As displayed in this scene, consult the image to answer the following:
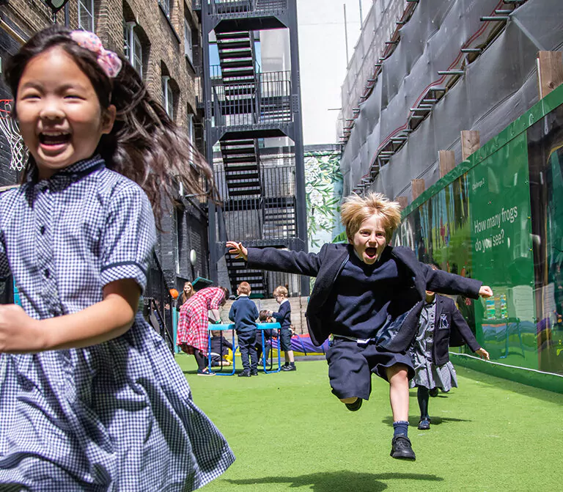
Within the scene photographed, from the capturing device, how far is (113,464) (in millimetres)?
1724

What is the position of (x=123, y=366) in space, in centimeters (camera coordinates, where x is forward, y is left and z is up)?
(178, 37, -29)

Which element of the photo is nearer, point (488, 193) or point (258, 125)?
point (488, 193)

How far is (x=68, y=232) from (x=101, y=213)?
9 cm

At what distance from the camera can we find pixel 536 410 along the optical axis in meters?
7.13

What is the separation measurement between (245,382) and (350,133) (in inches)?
722

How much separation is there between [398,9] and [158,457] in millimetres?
19228

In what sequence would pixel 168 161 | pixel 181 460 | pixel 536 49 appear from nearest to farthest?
pixel 181 460
pixel 168 161
pixel 536 49

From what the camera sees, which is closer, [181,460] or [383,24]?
[181,460]

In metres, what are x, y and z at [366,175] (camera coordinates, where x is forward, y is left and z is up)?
(22.88, -2.60, 2.14)

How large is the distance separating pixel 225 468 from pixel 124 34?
1801 cm

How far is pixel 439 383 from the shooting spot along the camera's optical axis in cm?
712

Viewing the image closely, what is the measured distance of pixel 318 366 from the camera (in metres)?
14.7

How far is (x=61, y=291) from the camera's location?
1.76 meters

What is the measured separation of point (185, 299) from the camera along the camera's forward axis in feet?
49.1

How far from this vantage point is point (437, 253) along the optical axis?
13727 mm

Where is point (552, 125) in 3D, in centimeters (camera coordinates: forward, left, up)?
(778, -280, 124)

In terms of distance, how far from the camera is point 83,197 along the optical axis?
1854mm

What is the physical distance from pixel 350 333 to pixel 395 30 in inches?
647

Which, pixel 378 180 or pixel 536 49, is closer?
pixel 536 49

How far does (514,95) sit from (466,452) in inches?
248

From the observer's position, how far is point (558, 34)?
8828 mm

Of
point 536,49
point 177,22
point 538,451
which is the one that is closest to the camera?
point 538,451
